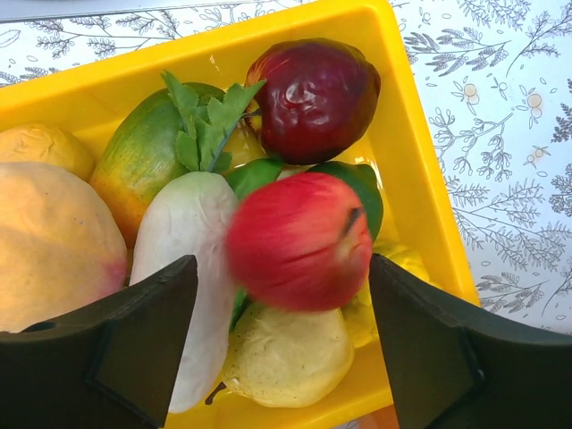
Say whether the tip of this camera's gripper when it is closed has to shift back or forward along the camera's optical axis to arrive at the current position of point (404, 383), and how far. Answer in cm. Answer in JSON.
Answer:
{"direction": "back", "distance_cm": 4.3}

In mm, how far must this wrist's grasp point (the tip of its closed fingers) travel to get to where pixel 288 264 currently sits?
6

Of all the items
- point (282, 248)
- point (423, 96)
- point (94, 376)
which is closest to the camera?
point (94, 376)

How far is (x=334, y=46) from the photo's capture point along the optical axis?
20.7 cm

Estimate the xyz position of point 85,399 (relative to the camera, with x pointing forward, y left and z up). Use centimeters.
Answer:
(6.8, 4.0, -3.6)

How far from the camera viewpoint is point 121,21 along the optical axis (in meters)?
0.251

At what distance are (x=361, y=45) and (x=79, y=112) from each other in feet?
0.596

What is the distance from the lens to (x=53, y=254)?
0.145 meters

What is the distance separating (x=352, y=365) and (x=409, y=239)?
9.8cm

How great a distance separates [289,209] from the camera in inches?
6.15

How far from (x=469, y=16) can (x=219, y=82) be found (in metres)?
0.212

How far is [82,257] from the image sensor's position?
0.156m

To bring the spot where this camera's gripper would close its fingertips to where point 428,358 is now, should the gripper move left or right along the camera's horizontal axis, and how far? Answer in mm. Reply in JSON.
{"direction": "right", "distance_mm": 37}

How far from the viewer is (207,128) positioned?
18.7cm

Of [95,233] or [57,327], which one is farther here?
[95,233]

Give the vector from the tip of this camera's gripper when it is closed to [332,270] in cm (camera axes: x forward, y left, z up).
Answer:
(0.8, -2.2, -0.4)

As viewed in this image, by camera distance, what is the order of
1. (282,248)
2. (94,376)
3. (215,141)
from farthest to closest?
(215,141) → (282,248) → (94,376)

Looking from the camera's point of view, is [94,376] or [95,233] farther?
[95,233]

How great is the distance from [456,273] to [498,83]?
17.4 cm

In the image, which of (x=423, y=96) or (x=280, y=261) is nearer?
(x=280, y=261)

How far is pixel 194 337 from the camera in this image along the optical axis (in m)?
0.173

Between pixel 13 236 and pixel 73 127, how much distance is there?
11.5 centimetres

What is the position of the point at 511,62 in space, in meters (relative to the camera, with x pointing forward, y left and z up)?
(0.287, -0.186, 0.129)

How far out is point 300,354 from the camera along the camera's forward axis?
0.198m

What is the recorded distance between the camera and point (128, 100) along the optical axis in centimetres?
21.9

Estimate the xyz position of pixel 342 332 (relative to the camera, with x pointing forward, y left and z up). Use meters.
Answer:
(0.208, -0.034, -0.067)

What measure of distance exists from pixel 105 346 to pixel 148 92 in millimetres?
183
